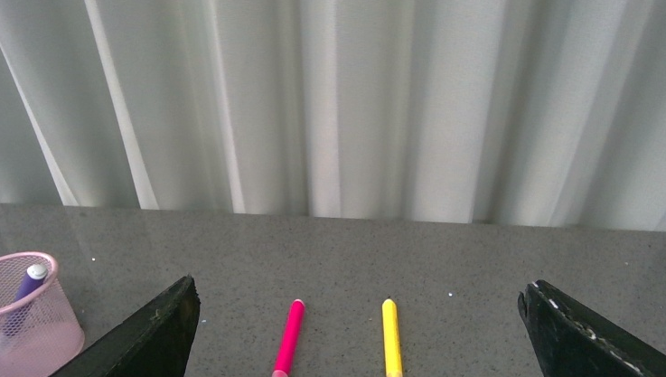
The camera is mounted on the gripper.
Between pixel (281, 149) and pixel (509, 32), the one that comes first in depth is pixel (509, 32).
